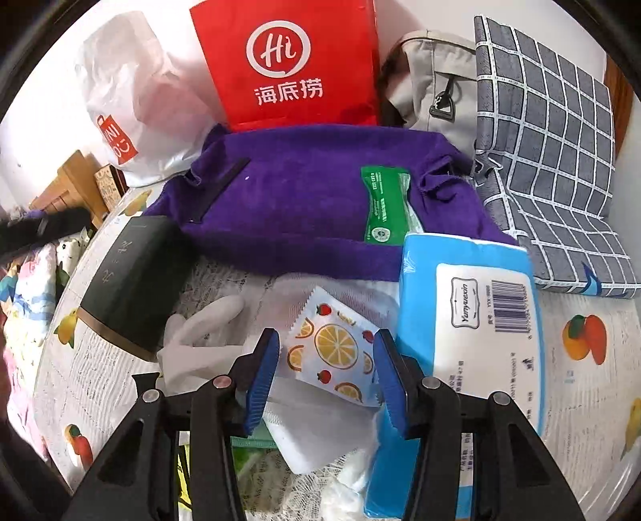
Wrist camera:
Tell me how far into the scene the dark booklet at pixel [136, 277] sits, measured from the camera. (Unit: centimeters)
approx. 15.6 centimeters
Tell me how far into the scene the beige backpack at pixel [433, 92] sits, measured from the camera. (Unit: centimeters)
approx. 22.9 centimeters
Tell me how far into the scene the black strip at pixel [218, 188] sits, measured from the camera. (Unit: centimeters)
approx. 29.0 centimeters
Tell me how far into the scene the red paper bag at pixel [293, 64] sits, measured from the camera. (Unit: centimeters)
approx. 22.3 centimeters
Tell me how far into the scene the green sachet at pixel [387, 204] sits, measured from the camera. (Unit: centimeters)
approx. 22.3 centimeters
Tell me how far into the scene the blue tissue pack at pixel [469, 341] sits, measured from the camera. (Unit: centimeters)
approx. 10.0 centimeters
